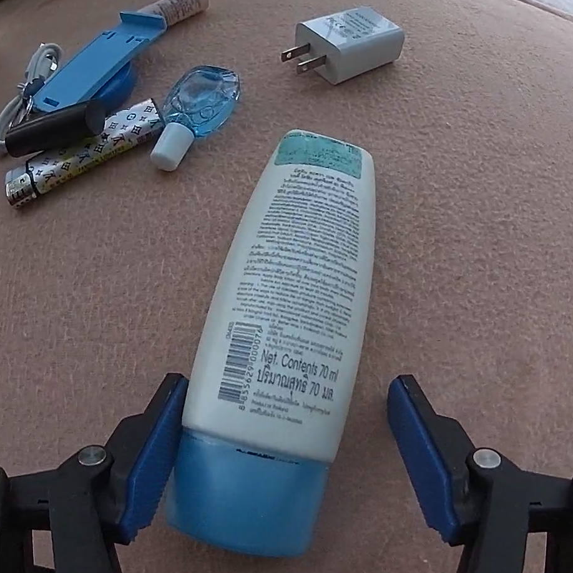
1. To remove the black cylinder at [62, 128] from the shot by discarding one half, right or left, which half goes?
left
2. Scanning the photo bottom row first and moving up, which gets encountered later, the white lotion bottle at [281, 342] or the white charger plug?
the white charger plug
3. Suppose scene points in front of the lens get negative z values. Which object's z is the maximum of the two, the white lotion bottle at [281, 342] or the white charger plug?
the white lotion bottle
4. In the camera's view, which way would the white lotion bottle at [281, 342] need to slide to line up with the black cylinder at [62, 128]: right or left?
left
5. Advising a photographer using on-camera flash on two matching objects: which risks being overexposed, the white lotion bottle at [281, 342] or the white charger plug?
the white lotion bottle
